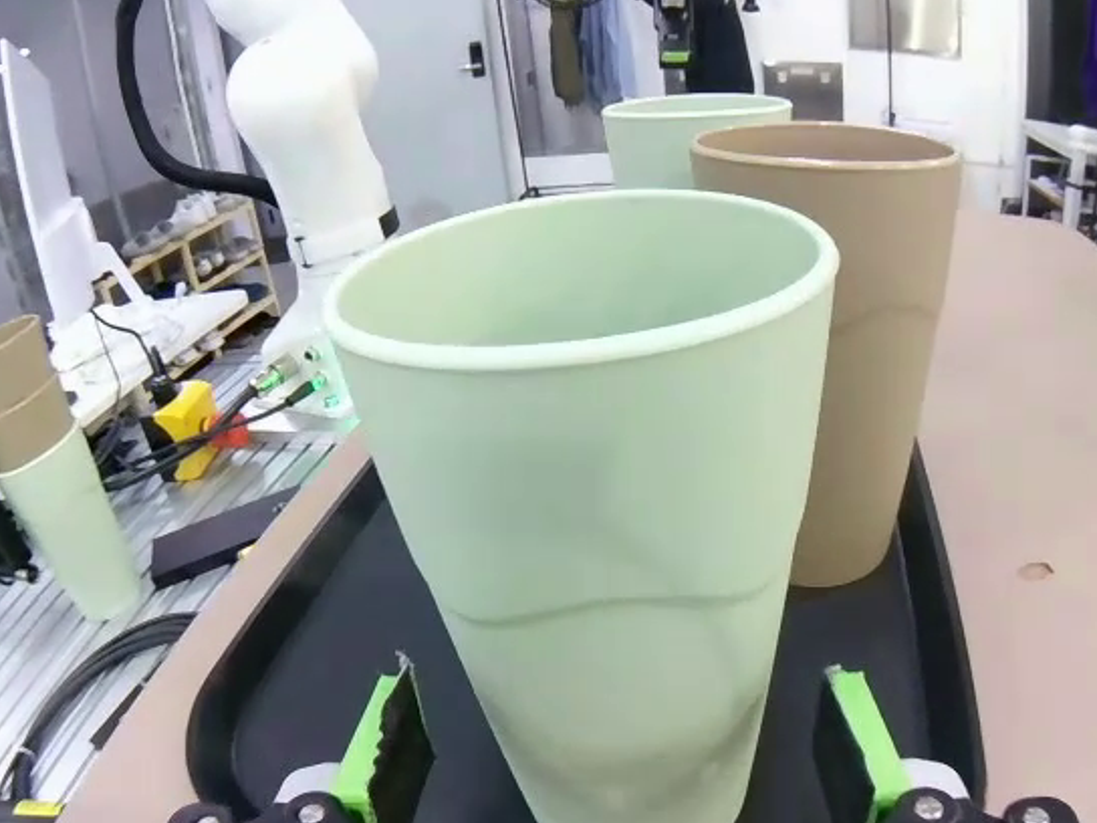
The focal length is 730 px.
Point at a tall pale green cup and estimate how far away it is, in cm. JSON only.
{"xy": [583, 372], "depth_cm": 8.4}
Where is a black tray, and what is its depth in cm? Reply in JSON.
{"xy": [283, 700], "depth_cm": 24.1}
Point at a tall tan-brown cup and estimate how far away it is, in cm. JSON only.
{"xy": [878, 186], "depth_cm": 17.2}
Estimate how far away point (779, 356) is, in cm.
9.5
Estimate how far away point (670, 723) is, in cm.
13.3
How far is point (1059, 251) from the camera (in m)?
0.604
